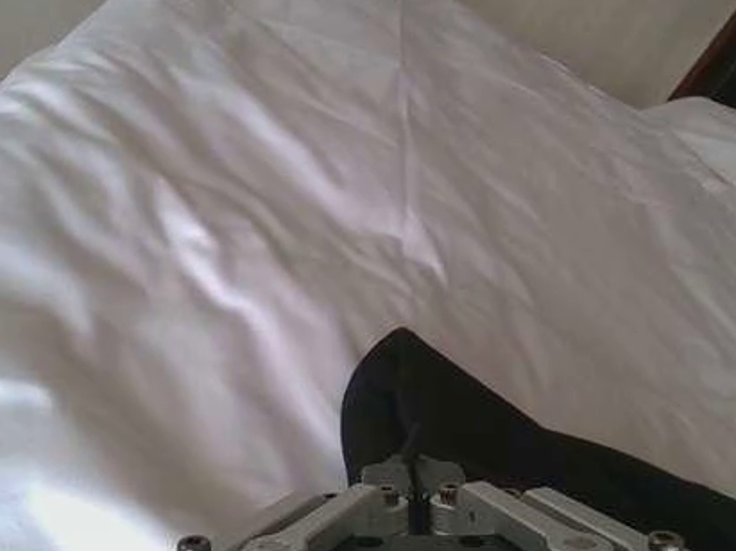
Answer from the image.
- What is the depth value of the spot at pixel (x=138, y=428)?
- 30.0cm
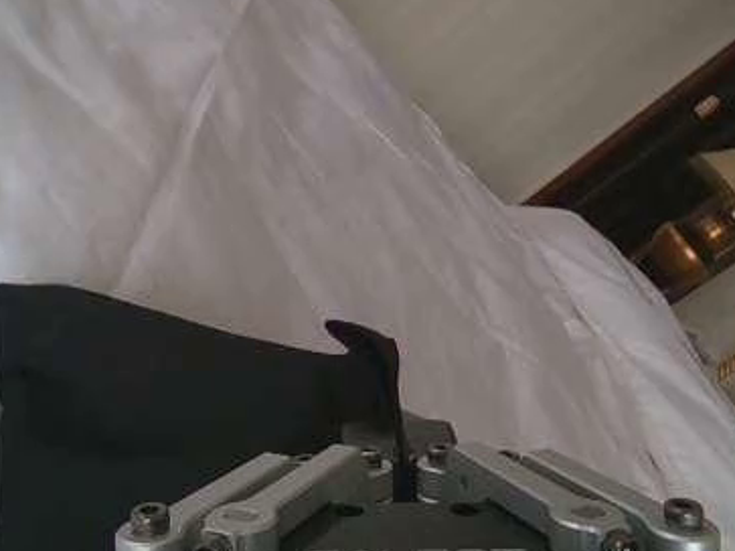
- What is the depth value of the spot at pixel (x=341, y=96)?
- 90.2cm
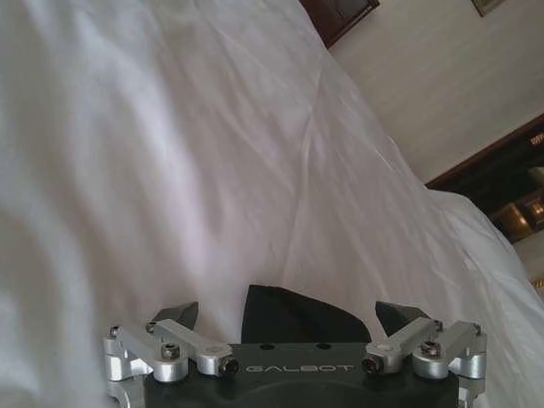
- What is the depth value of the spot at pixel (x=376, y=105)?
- 321.9cm
